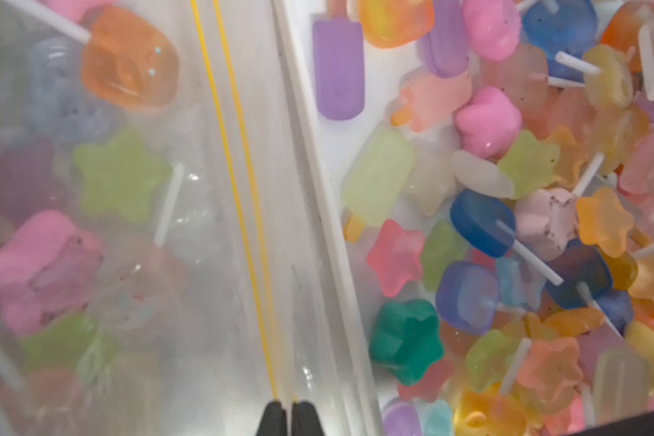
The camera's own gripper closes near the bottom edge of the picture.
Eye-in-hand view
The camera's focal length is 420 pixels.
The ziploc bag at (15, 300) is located 6.6 cm from the end effector's fingertips.
